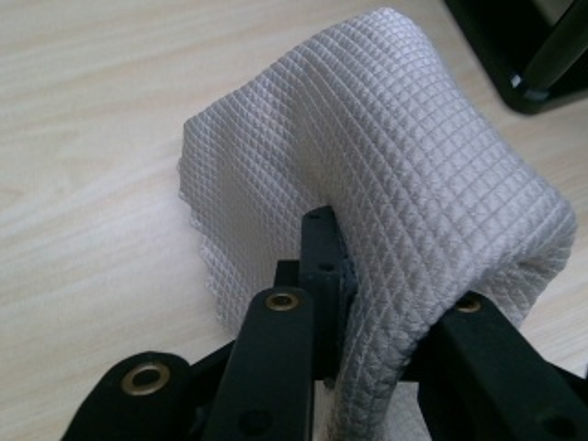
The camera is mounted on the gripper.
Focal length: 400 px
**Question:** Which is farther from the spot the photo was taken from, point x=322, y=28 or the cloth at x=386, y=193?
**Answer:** point x=322, y=28

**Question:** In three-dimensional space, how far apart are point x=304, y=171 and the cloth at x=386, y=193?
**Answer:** approx. 3.8 centimetres

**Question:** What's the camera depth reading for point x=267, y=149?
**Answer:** approx. 12.8 centimetres

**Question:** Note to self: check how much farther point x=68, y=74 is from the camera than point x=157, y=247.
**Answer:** approx. 2.9 centimetres

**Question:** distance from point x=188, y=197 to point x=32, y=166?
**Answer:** approx. 7.8 centimetres

